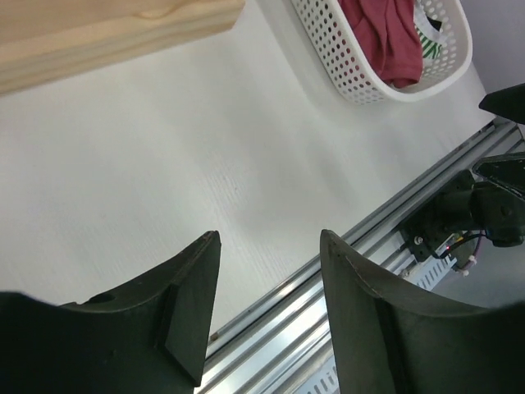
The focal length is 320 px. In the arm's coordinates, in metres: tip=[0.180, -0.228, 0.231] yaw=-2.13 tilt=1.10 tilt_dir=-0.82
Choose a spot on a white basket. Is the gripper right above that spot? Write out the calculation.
White basket: at (354, 78)
Spot straight below the gripper: (180, 247)
Offset right in the image ≈ 0.198 m
Offset up in the image ≈ 0.213 m
Image right, in the arm's axes = (cos(yaw), sin(yaw)) = (cos(-2.13), sin(-2.13)) = (-0.531, -0.848)
Image up, in the arm's axes = (-sin(yaw), cos(yaw)) = (0.848, -0.531)
Move = offset right × image right + offset up × image up = 0.198 × (-0.531, -0.848) + 0.213 × (0.848, -0.531) = (0.075, -0.281) m
Target = tip + move = (0.180, -0.228) + (0.075, -0.281) = (0.255, -0.509) m
Distance to move = √(0.075² + (-0.281)²) = 0.291 m
Lined up (within 0.02 m)? 0.291 ≥ 0.02, so no
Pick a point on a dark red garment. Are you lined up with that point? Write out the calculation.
Dark red garment: at (381, 24)
Spot straight below the gripper: (180, 247)
Offset right in the image ≈ 0.240 m
Offset up in the image ≈ 0.297 m
Image right, in the arm's axes = (cos(yaw), sin(yaw)) = (cos(-2.13), sin(-2.13)) = (-0.531, -0.848)
Image up, in the arm's axes = (-sin(yaw), cos(yaw)) = (0.848, -0.531)
Move = offset right × image right + offset up × image up = 0.240 × (-0.531, -0.848) + 0.297 × (0.848, -0.531) = (0.124, -0.361) m
Target = tip + move = (0.180, -0.228) + (0.124, -0.361) = (0.304, -0.589) m
Distance to move = √(0.124² + (-0.361)²) = 0.382 m
Lined up (within 0.02 m)? 0.382 ≥ 0.02, so no
